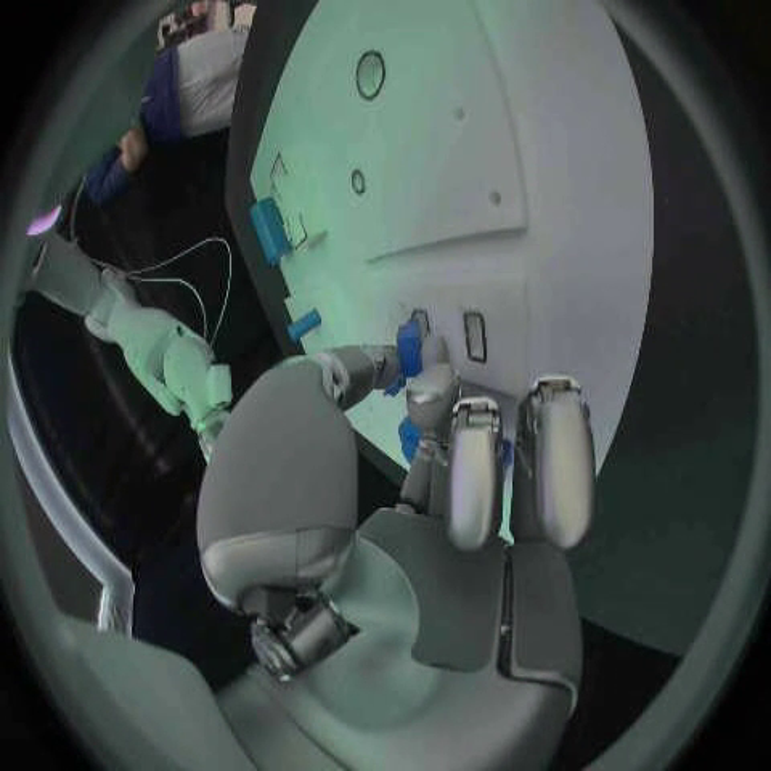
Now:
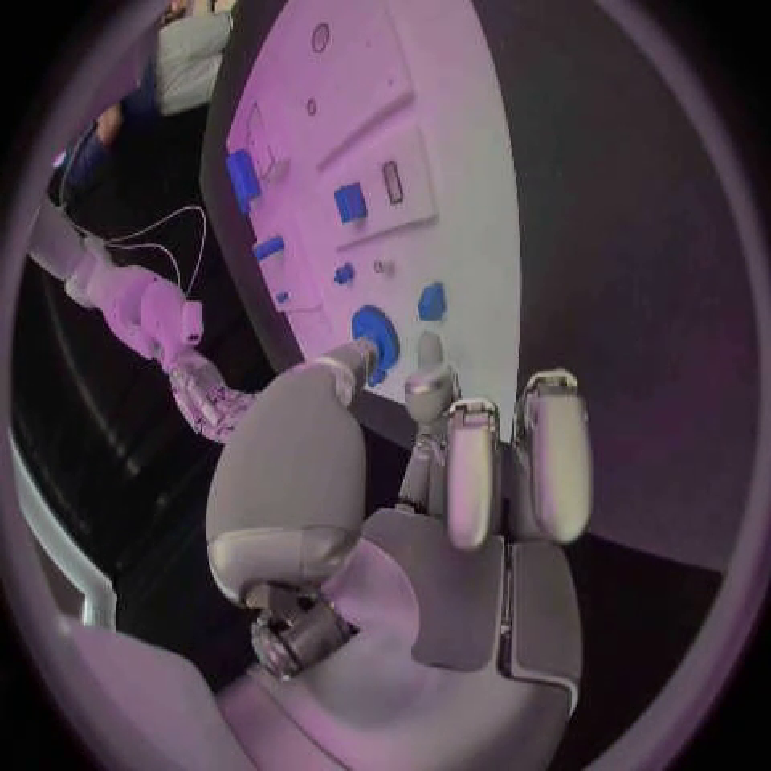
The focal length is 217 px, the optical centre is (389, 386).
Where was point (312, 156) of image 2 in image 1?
[359, 247]
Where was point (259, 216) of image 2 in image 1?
[291, 273]
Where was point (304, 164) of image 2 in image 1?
[347, 247]
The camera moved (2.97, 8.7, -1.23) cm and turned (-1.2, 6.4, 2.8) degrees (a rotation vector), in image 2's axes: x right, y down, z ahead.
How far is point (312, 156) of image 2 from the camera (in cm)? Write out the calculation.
In image 1: (359, 247)
Lens distortion: too large to triangulate
Estimated depth ~ 14.6 cm
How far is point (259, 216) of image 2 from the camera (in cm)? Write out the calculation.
In image 1: (291, 273)
Lens distortion: too large to triangulate
Estimated depth ~ 26.0 cm
